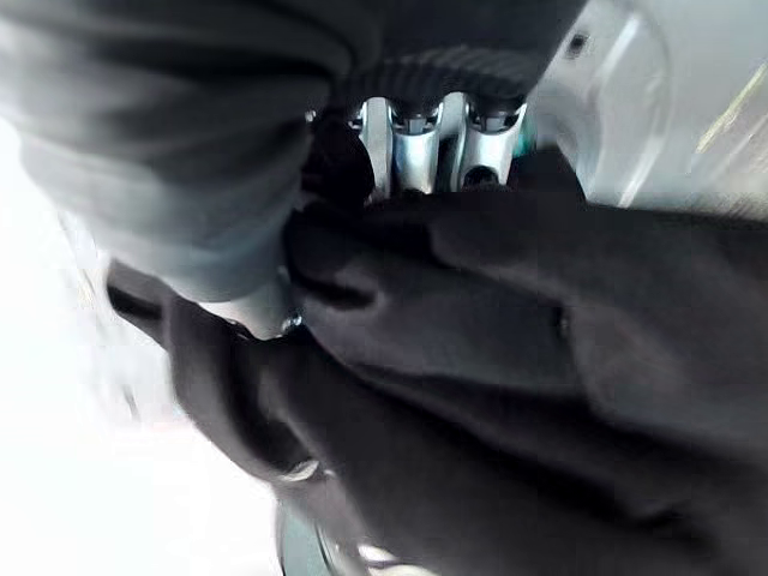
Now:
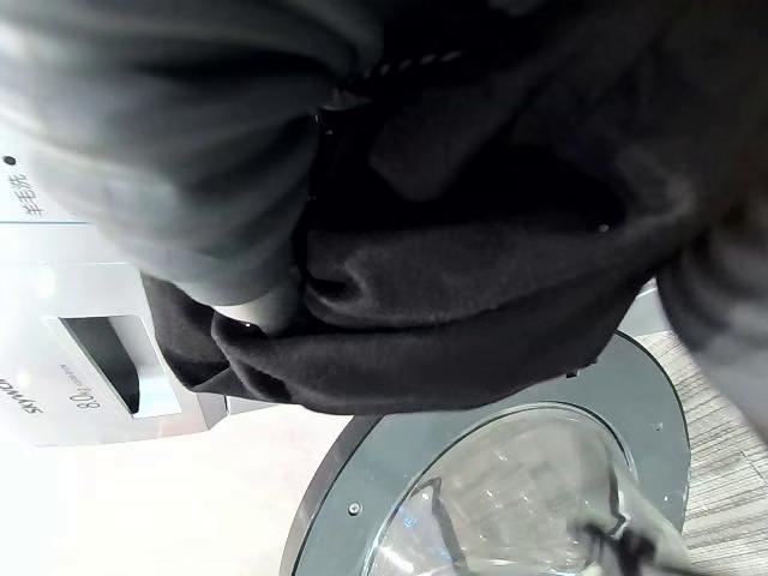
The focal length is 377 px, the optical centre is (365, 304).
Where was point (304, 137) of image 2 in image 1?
on the gripper
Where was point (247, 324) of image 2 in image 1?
on the gripper
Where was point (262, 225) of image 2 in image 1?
on the gripper
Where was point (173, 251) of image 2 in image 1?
on the gripper
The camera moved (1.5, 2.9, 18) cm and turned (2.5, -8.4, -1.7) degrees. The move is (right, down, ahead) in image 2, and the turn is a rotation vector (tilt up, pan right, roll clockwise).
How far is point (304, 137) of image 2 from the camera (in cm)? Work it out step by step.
Match in image 1: it moves with the camera, so can't triangulate
Depth by eye ≈ 6.5 cm
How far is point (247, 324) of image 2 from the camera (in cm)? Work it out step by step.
Match in image 1: it moves with the camera, so can't triangulate
Depth by eye ≈ 9.2 cm
